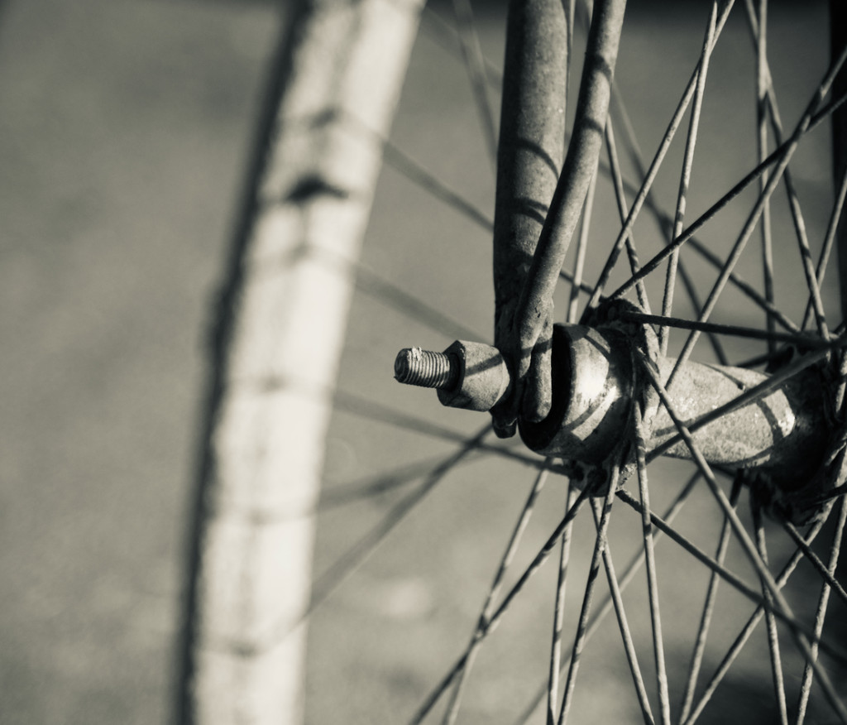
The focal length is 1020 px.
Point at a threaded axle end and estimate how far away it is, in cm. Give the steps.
Pixel: (426, 369)
Edges: (394, 363), (458, 374)
Size in pixels = √((458 − 394)² + (374 − 363)²) = 65 px
True size ≈ 1.6 cm
Distance = focal length × true size ÷ size in pixels = 1020 × 1.6 ÷ 65 = 25.1 cm
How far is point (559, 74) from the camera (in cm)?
27.8
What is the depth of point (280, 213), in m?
0.379
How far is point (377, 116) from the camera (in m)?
0.385
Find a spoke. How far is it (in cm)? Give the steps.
Pixel: (748, 229)
Edges: (667, 384), (825, 84)
Size in pixels = √((825 − 667)² + (384 − 84)²) = 339 px
True size ≈ 9.5 cm
Distance = focal length × true size ÷ size in pixels = 1020 × 9.5 ÷ 339 = 28.6 cm
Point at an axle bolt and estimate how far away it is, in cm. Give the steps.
Pixel: (456, 374)
Edges: (394, 363), (508, 382)
Size in pixels = √((508 − 394)² + (382 − 363)²) = 116 px
True size ≈ 2.9 cm
Distance = focal length × true size ÷ size in pixels = 1020 × 2.9 ÷ 116 = 25.5 cm
